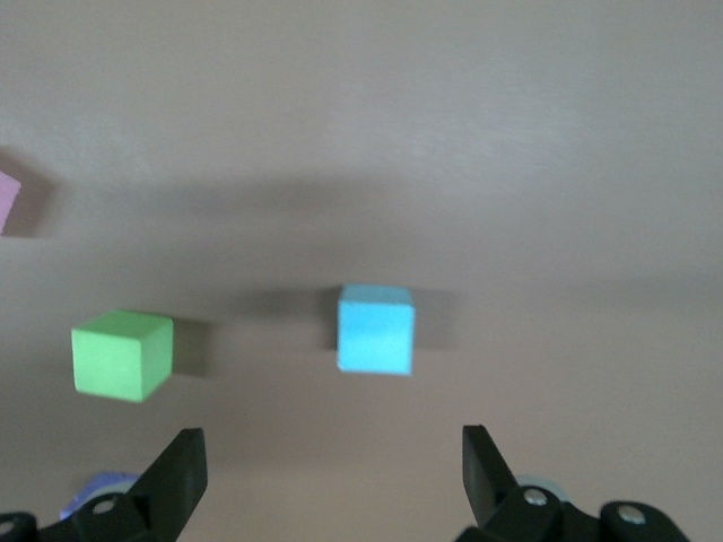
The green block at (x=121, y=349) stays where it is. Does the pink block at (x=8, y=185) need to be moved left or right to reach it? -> Right.
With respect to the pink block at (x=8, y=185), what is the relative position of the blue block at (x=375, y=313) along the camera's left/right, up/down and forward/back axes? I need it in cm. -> 33.3 centimeters right; 11.2 centimeters down; 4.3 centimeters back.
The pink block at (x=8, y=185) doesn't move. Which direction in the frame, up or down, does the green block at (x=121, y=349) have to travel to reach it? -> Up.
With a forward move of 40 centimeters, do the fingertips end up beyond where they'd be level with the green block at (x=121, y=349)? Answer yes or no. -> Yes.
